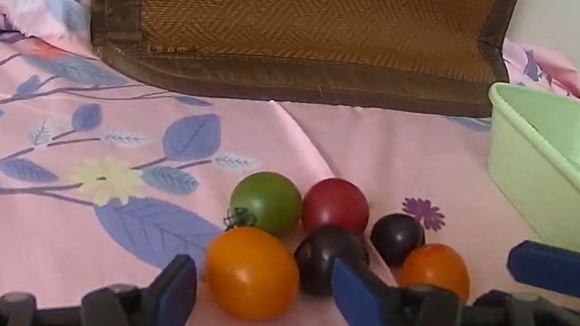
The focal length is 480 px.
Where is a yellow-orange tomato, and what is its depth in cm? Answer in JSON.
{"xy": [252, 273], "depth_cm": 15.2}
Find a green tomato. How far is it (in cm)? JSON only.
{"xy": [266, 200], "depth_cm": 18.6}
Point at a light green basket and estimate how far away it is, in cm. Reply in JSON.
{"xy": [526, 134], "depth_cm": 25.2}
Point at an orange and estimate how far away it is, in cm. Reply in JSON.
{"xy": [434, 264], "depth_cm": 17.4}
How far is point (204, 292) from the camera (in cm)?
16.7
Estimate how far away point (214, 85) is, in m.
0.296
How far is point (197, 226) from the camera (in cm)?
19.4
